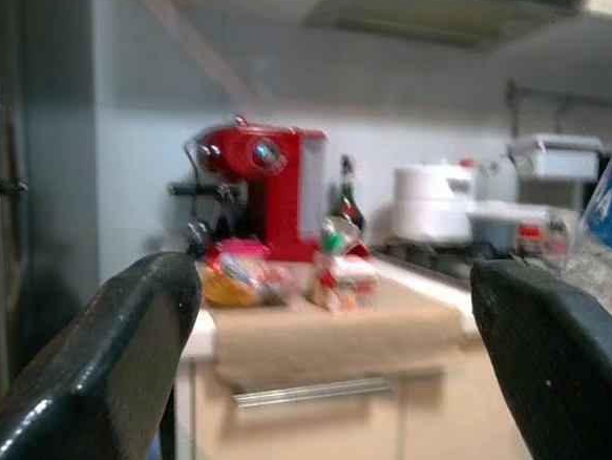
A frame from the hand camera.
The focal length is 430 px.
Question: Give the depth of the point at x=429, y=381 relative to the camera. [cm]
Answer: 61.8 cm

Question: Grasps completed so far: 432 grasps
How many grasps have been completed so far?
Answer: So far, 432 grasps have been completed.

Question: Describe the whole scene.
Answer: This is a blurry view of a kitchen counter against a pale wall, with two black gripper fingers in the foreground. A red machine stands on the counter with a dark bottle to its right and some colourful packages in front of it. Further right are a rounded white container and other kitchen items, and brown paper or a similar covering hangs over the counter's front edge.

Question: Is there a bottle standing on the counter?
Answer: Yes, a dark one.

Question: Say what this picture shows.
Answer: A blurry kitchen counter with a red coffee machine, colourful packages, a bottle and white kitchen items, seen between two black gripper fingers.

